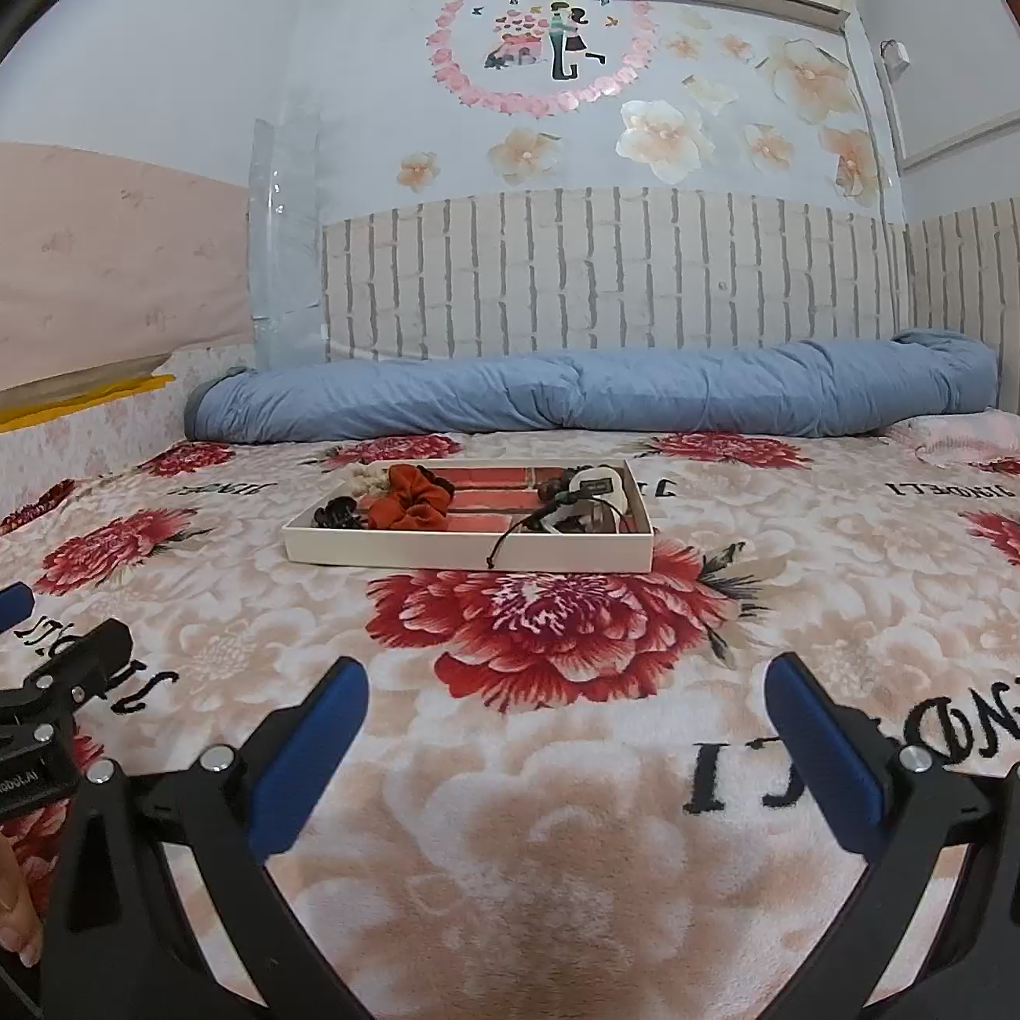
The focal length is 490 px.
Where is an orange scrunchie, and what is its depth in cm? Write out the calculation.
Position in the image: (416, 504)
Opposite edges: (382, 496), (451, 498)
Size in pixels = √((451 - 382)² + (498 - 496)²) = 69 px
Actual size ≈ 6.9 cm
Distance from the camera = focal length · actual size / size in pixels = 490 · 6.9 / 69 = 49.0 cm
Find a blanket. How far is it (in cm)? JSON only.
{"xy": [569, 816], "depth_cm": 17.4}
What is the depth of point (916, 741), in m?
0.181
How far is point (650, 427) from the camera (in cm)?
91.3
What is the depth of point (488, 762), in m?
0.205
